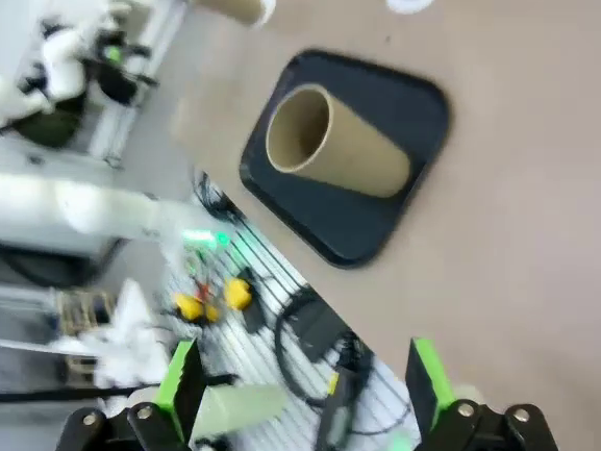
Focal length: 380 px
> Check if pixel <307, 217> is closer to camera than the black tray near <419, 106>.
No.
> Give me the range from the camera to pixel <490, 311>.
Around 342 mm.
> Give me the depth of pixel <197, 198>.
Around 1005 mm.
